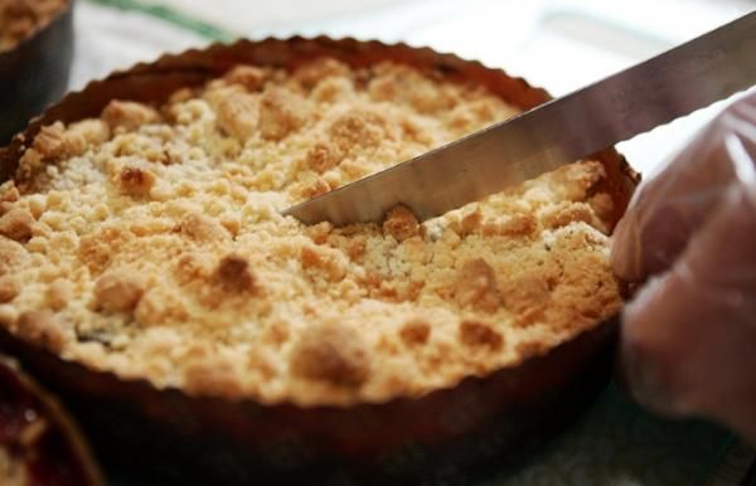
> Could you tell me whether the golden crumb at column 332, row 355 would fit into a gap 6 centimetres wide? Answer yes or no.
yes
